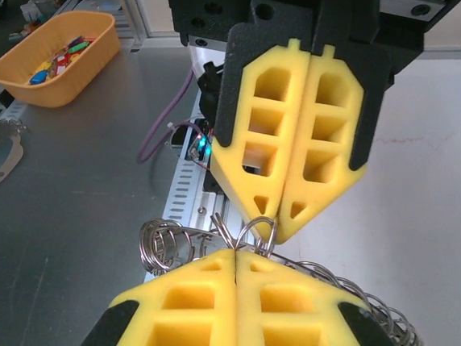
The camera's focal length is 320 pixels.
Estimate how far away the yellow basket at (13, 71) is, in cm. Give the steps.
Actual size ≈ 24.6 cm
Opposite edges: (14, 96), (114, 18)
Apparent size = sqrt((114 - 14)^2 + (96 - 18)^2) = 127 px
Depth = focal length * actual size / apparent size = 320 * 24.6 / 127 = 62.0 cm
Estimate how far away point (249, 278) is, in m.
0.073
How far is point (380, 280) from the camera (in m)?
0.352
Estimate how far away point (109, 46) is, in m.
0.646
